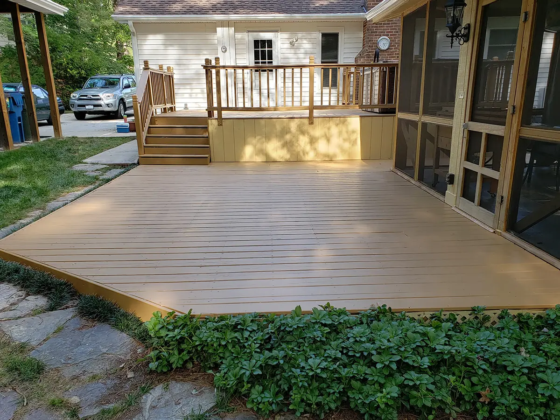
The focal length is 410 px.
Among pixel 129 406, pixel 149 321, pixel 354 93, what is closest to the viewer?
pixel 129 406

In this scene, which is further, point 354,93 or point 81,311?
point 354,93

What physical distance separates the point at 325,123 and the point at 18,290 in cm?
534

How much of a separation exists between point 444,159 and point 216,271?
10.1 feet

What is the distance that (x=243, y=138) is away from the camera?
697 cm

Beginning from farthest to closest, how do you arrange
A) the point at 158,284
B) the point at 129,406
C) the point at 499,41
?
the point at 499,41 > the point at 158,284 > the point at 129,406

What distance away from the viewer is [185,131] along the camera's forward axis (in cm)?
727

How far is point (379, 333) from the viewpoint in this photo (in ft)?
6.42

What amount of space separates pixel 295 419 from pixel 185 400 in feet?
1.62

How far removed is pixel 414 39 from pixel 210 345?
15.6 ft

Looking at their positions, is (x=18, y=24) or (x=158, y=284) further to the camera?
(x=18, y=24)

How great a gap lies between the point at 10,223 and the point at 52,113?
5.52 meters

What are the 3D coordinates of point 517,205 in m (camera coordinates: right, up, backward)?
(1.87, 0.04, -3.22)

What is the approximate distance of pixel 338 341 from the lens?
1.93m

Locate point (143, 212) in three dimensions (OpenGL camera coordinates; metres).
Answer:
(-1.40, -0.03, -4.19)

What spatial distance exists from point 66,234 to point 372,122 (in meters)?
5.17

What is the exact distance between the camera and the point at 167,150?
6938 mm

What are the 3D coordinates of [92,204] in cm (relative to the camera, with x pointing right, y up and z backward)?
(-204, 6, -447)

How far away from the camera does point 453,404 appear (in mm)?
1715

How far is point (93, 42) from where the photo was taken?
67.3ft

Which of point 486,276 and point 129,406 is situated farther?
point 486,276

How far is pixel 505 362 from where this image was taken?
1787 millimetres

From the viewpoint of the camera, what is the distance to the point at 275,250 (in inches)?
123
